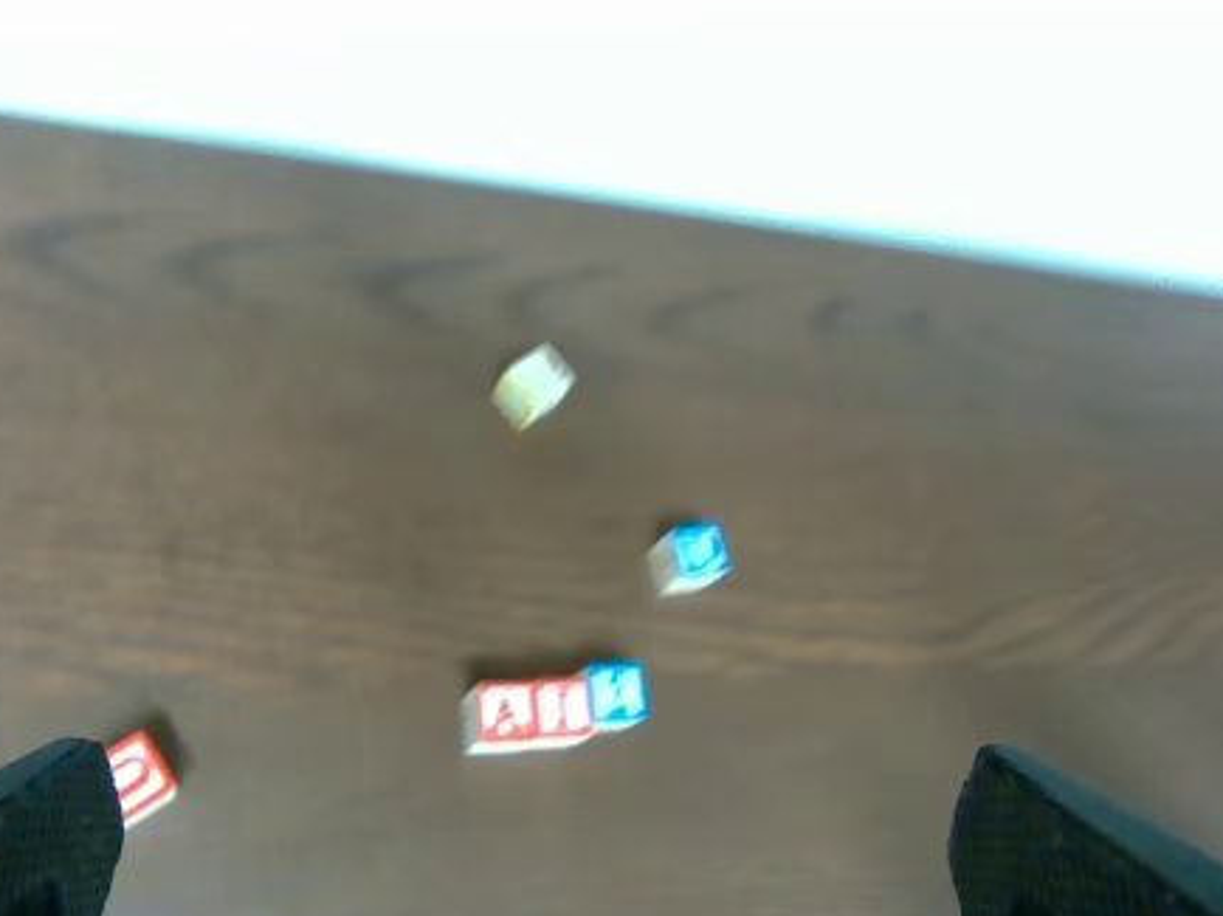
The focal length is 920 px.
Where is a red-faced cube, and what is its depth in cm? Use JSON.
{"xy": [136, 762], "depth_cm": 40.0}
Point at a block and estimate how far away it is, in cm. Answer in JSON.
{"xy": [536, 379], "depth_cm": 55.0}
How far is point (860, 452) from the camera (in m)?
0.645
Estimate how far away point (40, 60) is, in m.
0.538
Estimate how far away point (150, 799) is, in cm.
39.6
